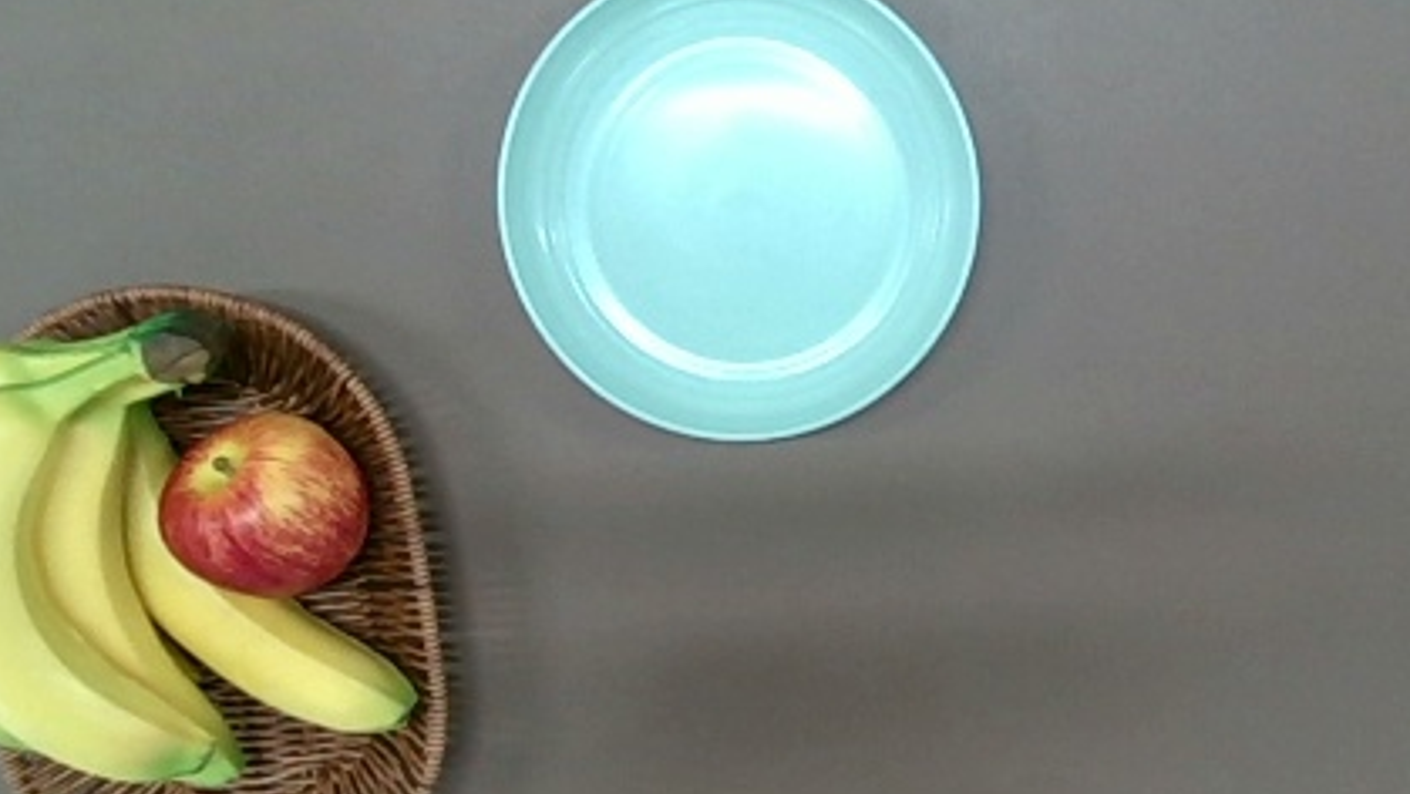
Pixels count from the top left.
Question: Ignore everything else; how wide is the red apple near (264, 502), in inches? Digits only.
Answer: 3.1

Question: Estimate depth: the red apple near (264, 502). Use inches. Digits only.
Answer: 20.3

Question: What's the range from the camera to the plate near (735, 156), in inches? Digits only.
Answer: 21.6

